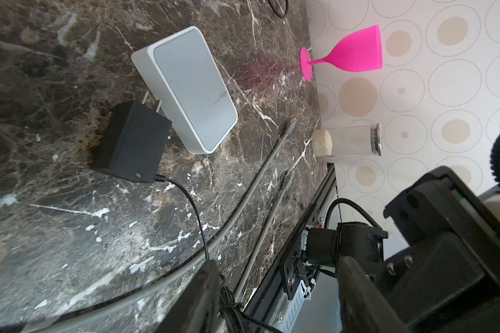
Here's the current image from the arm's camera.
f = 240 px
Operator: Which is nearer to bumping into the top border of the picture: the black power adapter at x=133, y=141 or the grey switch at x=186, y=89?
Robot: The grey switch
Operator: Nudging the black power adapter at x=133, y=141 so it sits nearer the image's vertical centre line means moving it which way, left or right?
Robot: Right
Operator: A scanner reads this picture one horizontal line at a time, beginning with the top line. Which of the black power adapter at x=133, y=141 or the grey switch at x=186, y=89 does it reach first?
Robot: The grey switch
